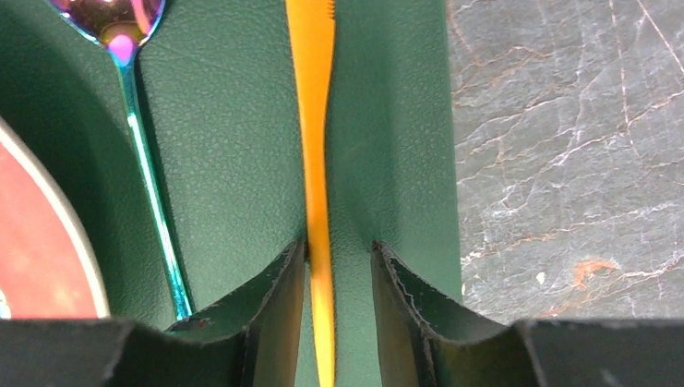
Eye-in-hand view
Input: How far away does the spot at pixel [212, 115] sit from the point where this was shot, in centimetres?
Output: 13.2 centimetres
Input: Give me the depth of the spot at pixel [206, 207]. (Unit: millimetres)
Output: 145 millimetres
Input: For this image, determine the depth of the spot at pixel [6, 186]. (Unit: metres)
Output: 0.117 metres
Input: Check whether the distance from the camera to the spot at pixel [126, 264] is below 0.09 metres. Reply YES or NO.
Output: NO
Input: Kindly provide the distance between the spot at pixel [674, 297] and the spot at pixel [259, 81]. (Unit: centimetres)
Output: 19.9 centimetres
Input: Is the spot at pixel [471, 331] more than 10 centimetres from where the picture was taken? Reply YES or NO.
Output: NO
